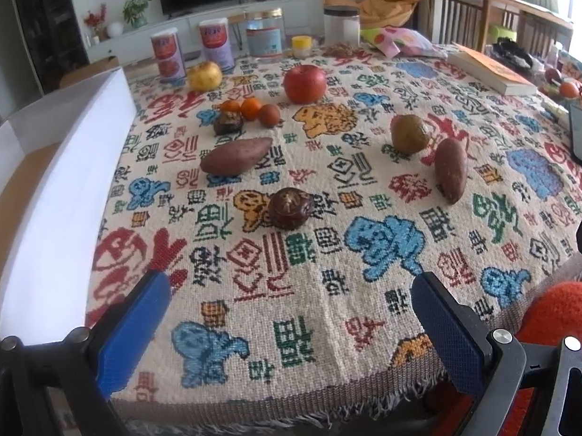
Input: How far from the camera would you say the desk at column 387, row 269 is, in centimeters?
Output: 22.3 cm
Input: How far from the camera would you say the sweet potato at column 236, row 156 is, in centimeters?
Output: 30.7 cm
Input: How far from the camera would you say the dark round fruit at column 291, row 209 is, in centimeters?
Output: 25.5 cm
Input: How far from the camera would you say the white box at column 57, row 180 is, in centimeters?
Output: 20.8 cm
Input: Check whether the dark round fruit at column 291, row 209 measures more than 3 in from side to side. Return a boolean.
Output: false
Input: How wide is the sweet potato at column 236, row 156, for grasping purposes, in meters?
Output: 0.038 m
